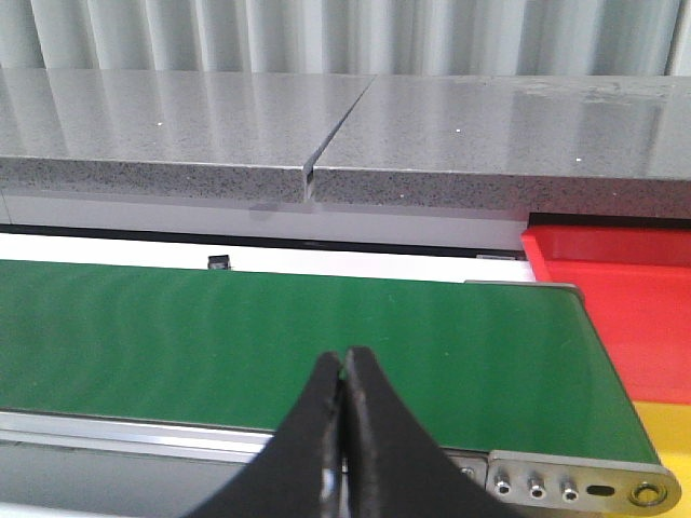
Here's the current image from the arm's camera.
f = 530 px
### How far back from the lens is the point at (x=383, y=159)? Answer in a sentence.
The depth is 55.0 cm.

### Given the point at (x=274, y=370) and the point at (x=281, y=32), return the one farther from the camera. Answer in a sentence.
It's the point at (x=281, y=32).

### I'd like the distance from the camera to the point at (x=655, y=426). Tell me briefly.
About 32.4 cm from the camera.

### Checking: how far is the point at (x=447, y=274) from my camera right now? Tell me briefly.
Somewhere near 52.4 cm.

